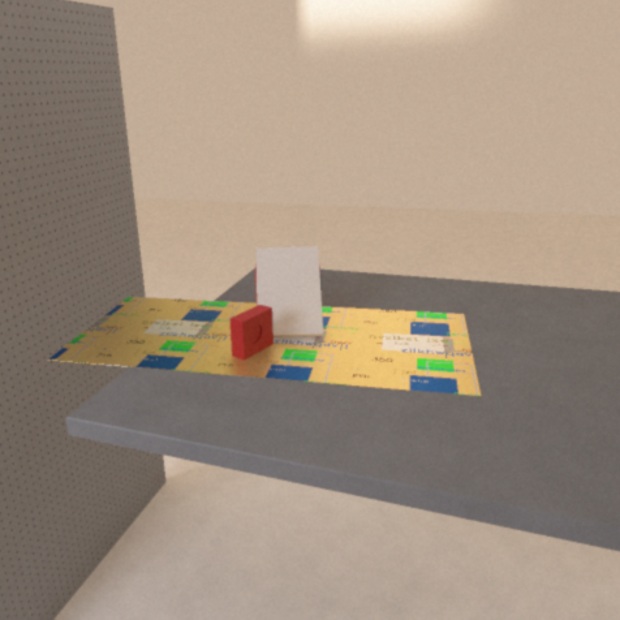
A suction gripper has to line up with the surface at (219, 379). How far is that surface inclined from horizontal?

Approximately 1 deg.

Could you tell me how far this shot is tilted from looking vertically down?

Approximately 69 deg.

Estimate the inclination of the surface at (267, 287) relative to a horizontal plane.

Approximately 43 deg.

